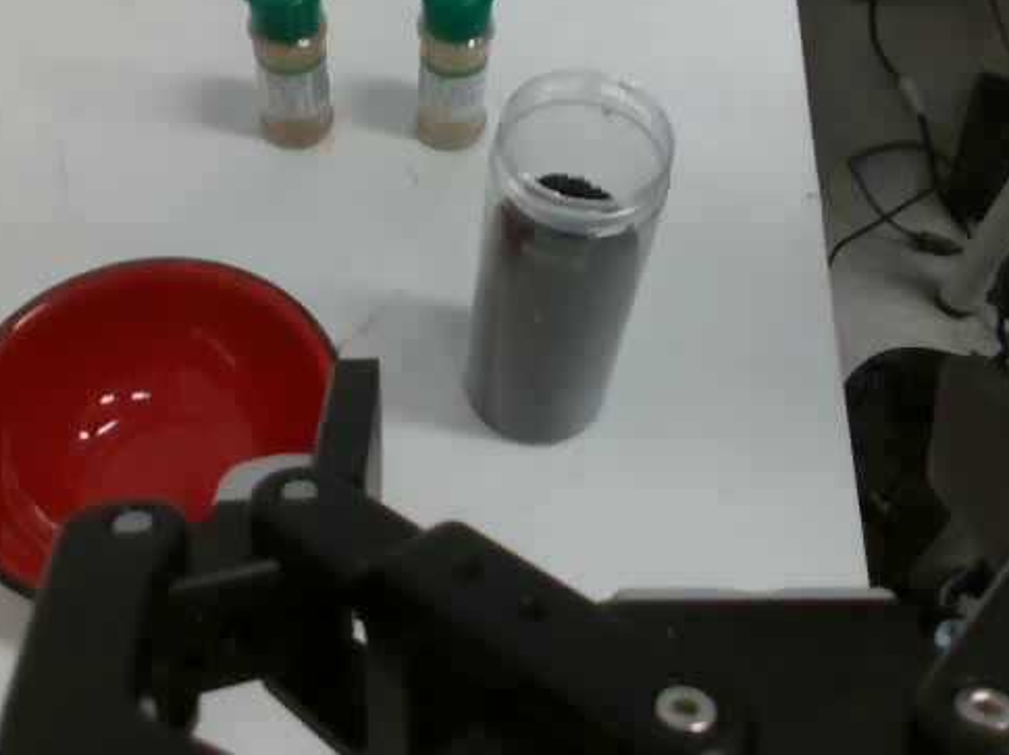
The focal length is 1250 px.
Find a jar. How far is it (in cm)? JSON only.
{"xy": [566, 256], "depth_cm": 43.5}
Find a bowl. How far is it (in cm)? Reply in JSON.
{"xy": [130, 406], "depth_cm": 54.5}
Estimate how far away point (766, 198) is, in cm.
64.1
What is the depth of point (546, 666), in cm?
10.0
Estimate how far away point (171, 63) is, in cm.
67.7
